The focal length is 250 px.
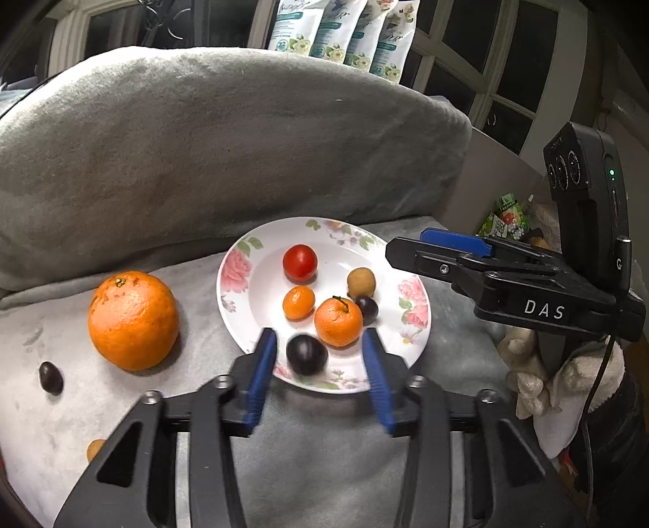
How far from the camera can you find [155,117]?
118 millimetres

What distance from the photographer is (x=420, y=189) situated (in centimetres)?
33.6

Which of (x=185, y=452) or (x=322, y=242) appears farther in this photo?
(x=322, y=242)

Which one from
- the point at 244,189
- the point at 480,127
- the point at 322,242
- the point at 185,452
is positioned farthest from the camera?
the point at 480,127

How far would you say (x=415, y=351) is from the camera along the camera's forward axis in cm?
16.8

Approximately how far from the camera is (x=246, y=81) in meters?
0.139

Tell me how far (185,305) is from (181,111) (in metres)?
0.152

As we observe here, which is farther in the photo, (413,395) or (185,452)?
(185,452)

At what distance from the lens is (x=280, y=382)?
0.533ft

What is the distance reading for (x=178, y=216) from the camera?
0.183m

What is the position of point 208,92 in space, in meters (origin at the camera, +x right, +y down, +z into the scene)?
(-0.078, -0.124, 0.130)

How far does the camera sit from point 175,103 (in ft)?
0.395

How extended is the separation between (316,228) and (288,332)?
0.379 ft

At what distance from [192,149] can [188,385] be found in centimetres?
16.9

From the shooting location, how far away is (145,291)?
132mm

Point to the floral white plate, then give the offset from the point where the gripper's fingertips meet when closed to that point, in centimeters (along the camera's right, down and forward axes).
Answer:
[239, 260], offset (-6.7, -4.3, 7.3)

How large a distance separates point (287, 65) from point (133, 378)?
266mm

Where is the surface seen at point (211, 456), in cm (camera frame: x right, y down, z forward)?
(-2.7, 4.6, 4.4)
